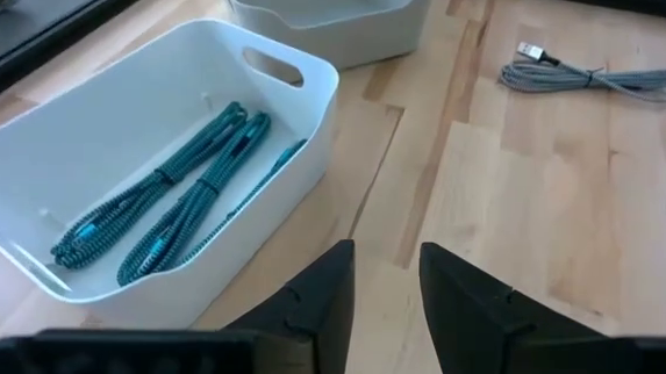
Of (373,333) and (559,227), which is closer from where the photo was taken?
(373,333)

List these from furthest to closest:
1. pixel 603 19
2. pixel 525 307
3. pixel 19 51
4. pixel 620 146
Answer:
pixel 603 19 → pixel 19 51 → pixel 620 146 → pixel 525 307

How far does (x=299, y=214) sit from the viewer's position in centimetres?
28.0

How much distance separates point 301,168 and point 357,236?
6.2 centimetres

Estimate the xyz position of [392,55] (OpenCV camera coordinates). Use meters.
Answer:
(0.062, -0.137, 0.390)

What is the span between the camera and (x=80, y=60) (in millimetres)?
401

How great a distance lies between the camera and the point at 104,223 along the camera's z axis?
0.26 metres

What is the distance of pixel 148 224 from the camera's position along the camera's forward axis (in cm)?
26.6

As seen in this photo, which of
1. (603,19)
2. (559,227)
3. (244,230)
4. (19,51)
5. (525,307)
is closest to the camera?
(525,307)

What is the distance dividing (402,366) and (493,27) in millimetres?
393

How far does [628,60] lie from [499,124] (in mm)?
197

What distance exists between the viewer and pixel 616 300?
0.765ft

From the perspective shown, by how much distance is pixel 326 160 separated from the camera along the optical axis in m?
0.29

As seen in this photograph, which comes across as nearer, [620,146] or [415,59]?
[620,146]

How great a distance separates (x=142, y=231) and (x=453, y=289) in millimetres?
243

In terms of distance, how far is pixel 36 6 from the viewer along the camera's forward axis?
446 mm

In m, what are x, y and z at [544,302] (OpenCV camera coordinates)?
(0.136, 0.074, 0.234)

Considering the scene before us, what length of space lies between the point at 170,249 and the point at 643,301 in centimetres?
30.8

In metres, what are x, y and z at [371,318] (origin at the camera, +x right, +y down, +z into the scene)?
(0.024, 0.082, 0.233)

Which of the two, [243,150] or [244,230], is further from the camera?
[243,150]

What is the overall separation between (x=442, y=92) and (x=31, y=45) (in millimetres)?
411

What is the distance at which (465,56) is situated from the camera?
0.40 metres

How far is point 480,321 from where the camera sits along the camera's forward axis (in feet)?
0.21
